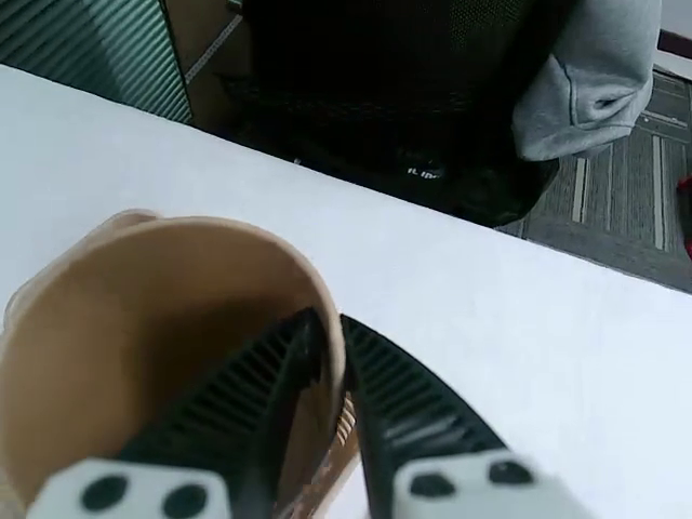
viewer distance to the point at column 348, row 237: 42.3 cm.
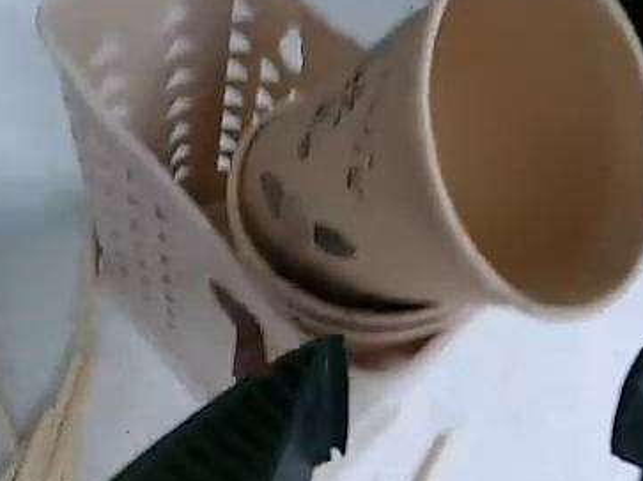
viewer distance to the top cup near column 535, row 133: 19.9 cm.
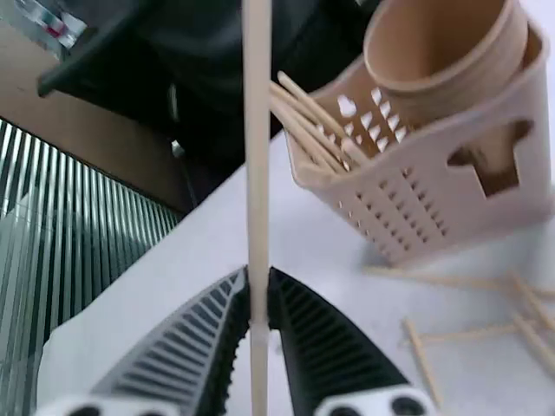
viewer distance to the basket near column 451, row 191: 26.3 cm.
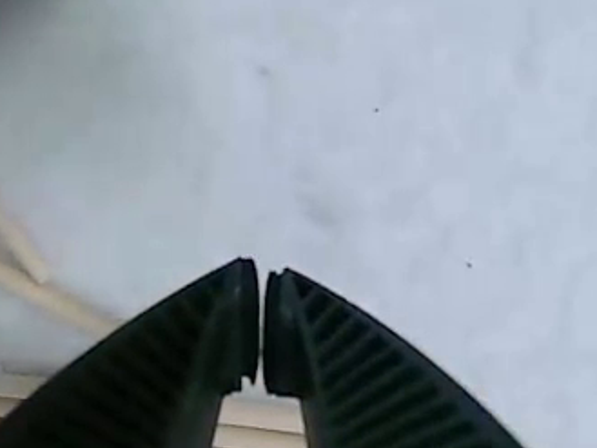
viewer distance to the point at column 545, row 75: 17.7 cm.
